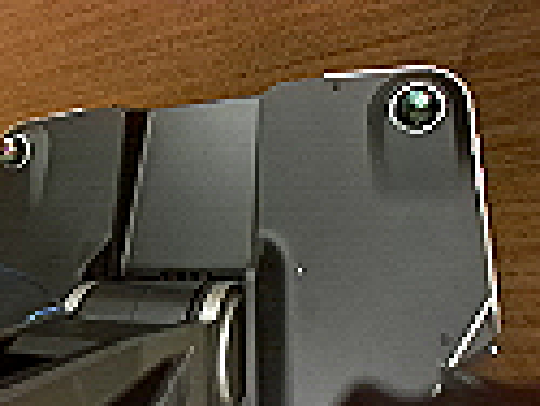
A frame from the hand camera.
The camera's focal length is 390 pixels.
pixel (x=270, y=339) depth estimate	16 in.
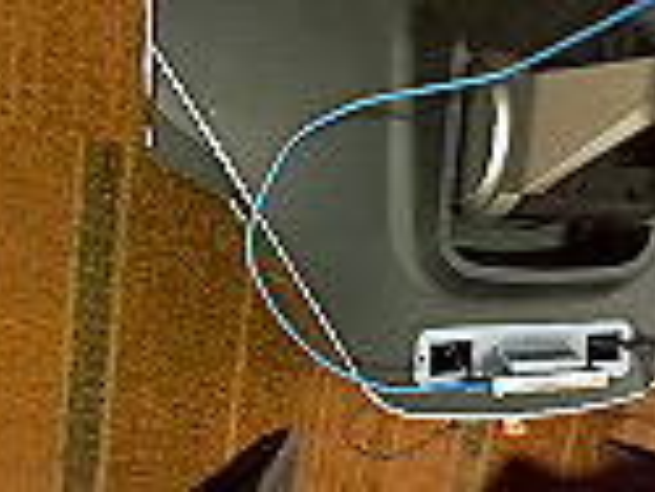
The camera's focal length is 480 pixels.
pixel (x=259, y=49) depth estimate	15 in.
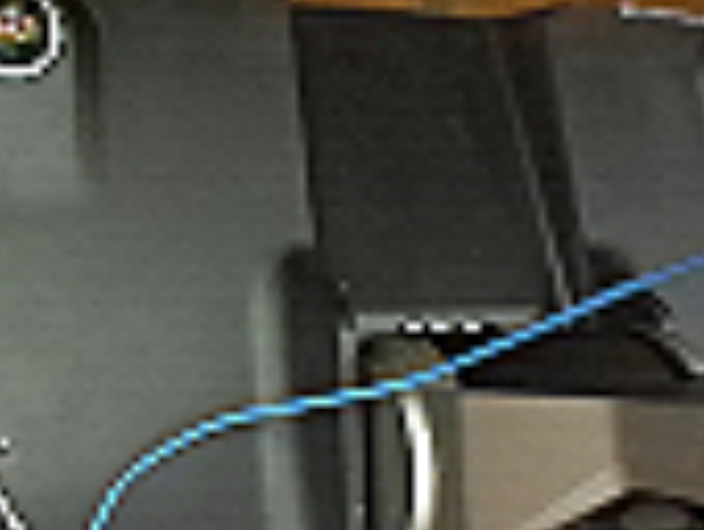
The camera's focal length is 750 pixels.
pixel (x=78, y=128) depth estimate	16 in.
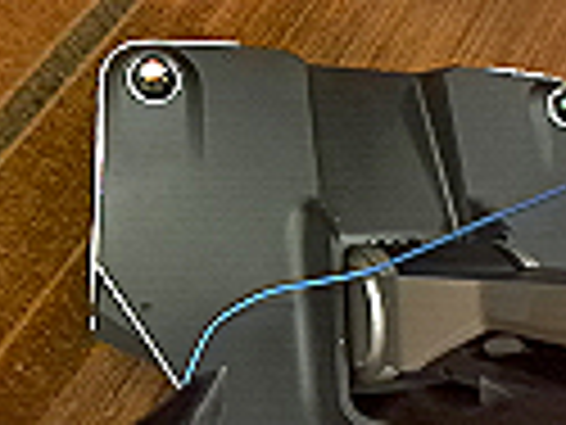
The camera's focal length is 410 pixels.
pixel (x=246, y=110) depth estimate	18 in.
